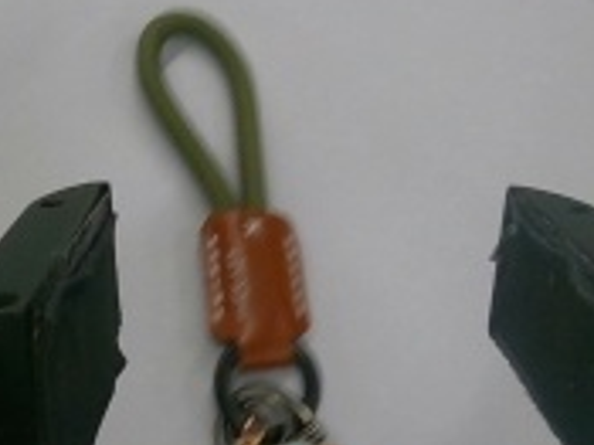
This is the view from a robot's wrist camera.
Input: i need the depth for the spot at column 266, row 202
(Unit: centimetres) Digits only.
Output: 19.9
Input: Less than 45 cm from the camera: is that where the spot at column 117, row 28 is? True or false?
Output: True.
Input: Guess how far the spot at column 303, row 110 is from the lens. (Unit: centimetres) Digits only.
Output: 21.6
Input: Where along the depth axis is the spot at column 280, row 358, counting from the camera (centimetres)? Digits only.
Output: 17.8
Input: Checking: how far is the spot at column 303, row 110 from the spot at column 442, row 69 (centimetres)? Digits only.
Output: 4.7
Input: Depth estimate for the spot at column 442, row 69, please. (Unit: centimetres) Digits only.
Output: 22.9
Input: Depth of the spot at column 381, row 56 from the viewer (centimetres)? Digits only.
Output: 22.7
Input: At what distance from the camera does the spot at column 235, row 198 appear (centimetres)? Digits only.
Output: 20.1
